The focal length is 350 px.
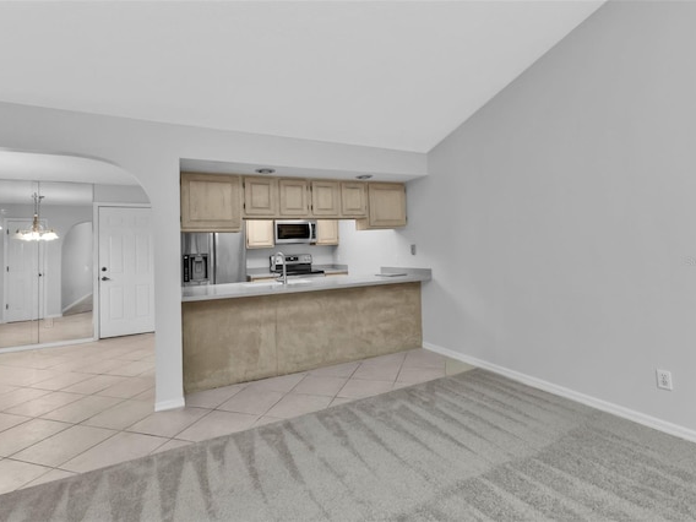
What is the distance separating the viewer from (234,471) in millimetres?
1985

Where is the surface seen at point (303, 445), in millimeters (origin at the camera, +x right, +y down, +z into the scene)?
(-296, 1200, 2247)

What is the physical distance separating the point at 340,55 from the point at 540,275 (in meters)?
2.47

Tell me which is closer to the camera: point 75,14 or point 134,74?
point 75,14

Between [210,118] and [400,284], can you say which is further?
[400,284]

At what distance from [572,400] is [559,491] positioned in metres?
1.31

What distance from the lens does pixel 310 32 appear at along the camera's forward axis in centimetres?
236

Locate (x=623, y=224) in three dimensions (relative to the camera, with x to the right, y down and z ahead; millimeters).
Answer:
(1979, -261, 2570)

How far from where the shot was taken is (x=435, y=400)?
292 cm

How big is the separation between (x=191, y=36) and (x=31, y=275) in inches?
191

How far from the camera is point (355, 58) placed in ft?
8.71

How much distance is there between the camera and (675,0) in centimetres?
227

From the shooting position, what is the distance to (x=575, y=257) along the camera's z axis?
286 cm

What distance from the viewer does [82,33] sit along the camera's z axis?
6.68ft

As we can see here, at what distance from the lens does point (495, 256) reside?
349 cm

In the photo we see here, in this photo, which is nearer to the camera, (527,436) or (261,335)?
(527,436)

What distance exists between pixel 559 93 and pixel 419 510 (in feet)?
10.4

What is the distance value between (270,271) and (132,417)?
134 inches

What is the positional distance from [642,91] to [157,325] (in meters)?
3.99

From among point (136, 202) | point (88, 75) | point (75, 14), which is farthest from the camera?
point (136, 202)

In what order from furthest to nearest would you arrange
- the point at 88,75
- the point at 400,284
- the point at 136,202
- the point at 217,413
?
the point at 136,202
the point at 400,284
the point at 217,413
the point at 88,75

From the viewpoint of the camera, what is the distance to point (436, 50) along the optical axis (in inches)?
108

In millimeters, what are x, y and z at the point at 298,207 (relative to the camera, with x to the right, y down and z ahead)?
(-555, -589, 3808)
